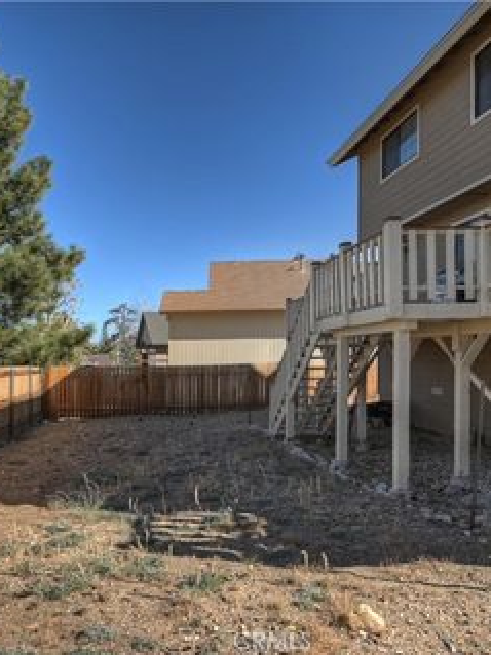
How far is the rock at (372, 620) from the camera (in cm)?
353.4
